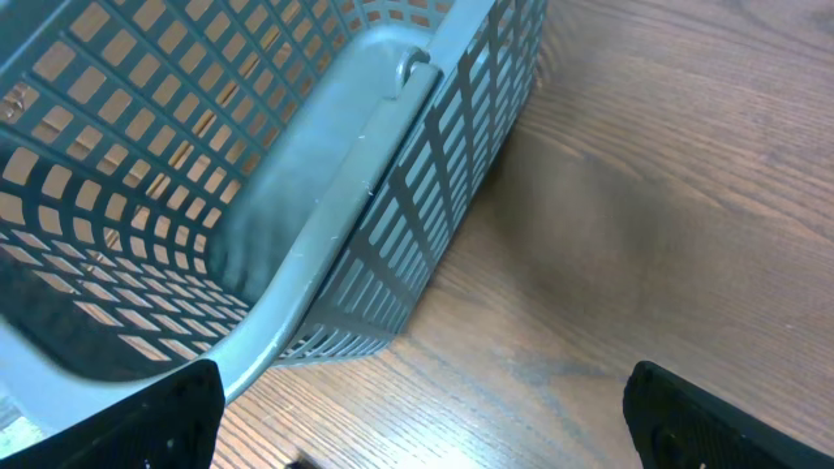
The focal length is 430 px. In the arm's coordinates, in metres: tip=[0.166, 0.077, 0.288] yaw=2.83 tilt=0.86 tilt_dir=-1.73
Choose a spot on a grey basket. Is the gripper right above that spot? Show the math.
Grey basket: at (250, 141)
Going straight down, the gripper lands at: (480, 404)
Offset right in the picture ≈ -0.223 m
Offset up in the picture ≈ 0.255 m
Picture right, in the arm's axes = (cos(yaw), sin(yaw)) = (cos(2.83), sin(2.83)) = (-0.952, 0.307)
Picture up, in the arm's axes = (-sin(yaw), cos(yaw)) = (-0.307, -0.952)
Move = offset right × picture right + offset up × picture up = -0.223 × (-0.952, 0.307) + 0.255 × (-0.307, -0.952) = (0.134, -0.311) m
Target = tip + move = (0.166, 0.077) + (0.134, -0.311) = (0.300, -0.234) m
Length of the move = √(0.134² + (-0.311)²) = 0.339 m
Lined up (within 0.02 m)? 0.339 ≥ 0.02, so no
